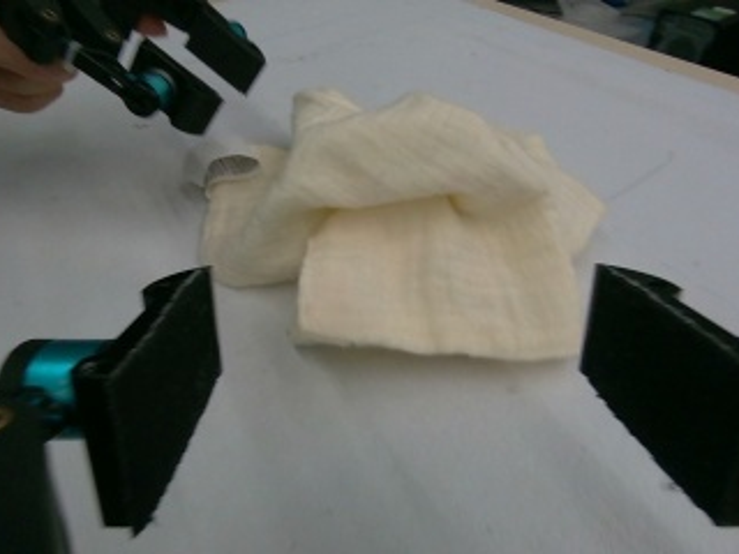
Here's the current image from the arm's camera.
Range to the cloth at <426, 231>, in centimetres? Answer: 20.3 cm
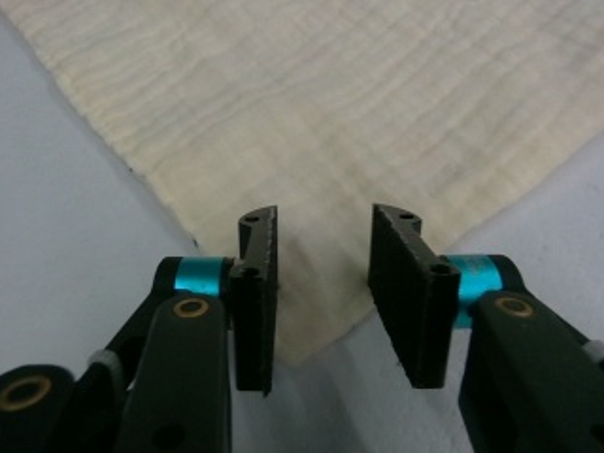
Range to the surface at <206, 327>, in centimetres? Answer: 6.3 cm
